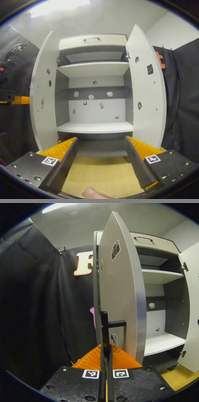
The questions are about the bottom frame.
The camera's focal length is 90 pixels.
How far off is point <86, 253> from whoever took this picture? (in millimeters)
It's roughly 798 millimeters from the lens.
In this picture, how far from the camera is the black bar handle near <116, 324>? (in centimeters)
It's roughly 14.1 centimeters from the lens.
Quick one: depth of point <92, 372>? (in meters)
I'd estimate 0.062 meters.
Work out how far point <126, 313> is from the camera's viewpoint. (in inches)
It's roughly 5.7 inches from the lens.
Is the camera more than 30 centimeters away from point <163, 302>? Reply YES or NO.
YES.
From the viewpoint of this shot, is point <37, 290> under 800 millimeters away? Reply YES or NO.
YES.
